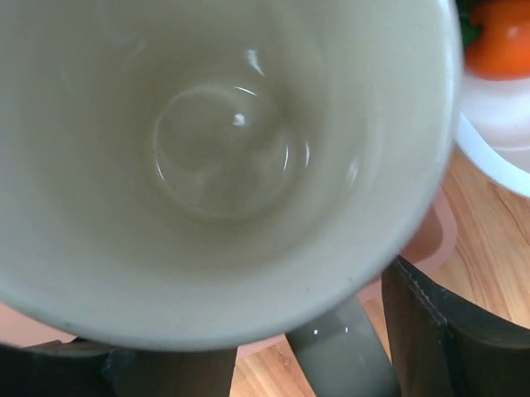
1. Should the robot shift its gripper right or left to make more space between the gripper and the pale handle at pixel (365, 394)?
left
2. For the pale handle at pixel (365, 394), the stationary target, which direction must the mug at pixel (190, 150) be moved horizontally in the image?
right
3. Would carrying the pale handle at pixel (365, 394) to the mug at pixel (190, 150) move it farther from the camera or closer to the camera?
farther
4. In the frame, which way do you look from the mug at pixel (190, 150) to find the pale handle at pixel (365, 394): down or up?
down
